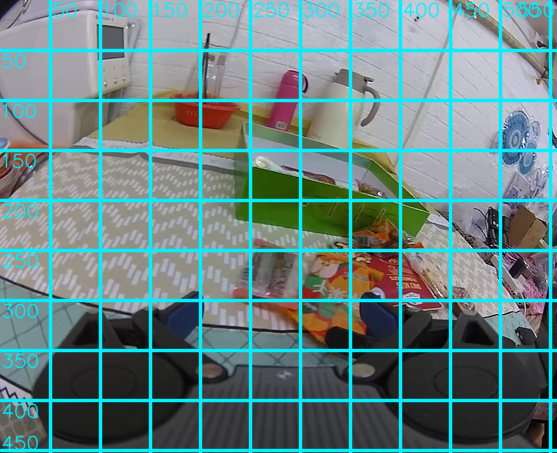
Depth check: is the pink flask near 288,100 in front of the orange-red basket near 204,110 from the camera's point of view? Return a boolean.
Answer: False
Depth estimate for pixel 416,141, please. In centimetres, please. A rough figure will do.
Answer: 84 centimeters
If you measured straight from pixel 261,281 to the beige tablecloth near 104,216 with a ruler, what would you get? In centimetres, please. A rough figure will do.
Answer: 18 centimeters
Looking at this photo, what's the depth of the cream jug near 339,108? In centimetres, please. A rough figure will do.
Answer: 64 centimeters
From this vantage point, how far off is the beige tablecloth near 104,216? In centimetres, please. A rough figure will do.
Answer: 22 centimeters
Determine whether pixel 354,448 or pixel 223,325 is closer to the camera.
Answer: Pixel 354,448
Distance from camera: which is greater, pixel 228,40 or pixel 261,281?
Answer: Pixel 228,40
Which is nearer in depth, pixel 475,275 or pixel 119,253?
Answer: Pixel 119,253
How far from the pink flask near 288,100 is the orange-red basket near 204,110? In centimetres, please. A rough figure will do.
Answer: 24 centimeters
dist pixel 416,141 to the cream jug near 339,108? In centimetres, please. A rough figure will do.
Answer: 39 centimeters
